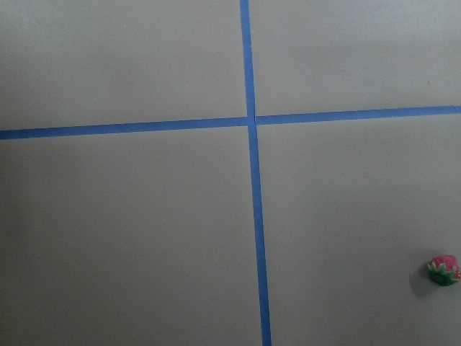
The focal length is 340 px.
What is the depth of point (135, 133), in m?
0.365
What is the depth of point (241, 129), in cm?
37.0
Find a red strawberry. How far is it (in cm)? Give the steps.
Location: (444, 269)
Opposite edges: (442, 255), (447, 285)
Apparent span = sqrt((447 - 442)**2 + (285 - 255)**2) = 30 px
True span ~ 3.0 cm
Depth = focal length * true span / apparent span = 340 * 3.0 / 30 = 34.0 cm
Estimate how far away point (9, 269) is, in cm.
35.5
